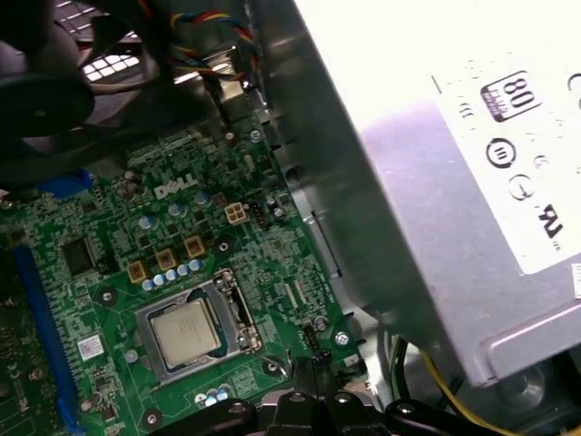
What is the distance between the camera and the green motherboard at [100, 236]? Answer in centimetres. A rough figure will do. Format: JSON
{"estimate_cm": 22}
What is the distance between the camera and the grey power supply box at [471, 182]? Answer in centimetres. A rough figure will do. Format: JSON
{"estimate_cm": 8}
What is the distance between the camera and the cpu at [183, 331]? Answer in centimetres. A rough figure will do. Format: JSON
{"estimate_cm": 21}
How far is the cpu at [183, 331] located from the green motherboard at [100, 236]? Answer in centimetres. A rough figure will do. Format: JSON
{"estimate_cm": 8}
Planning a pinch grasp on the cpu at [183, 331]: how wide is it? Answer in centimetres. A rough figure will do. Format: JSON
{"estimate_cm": 3}
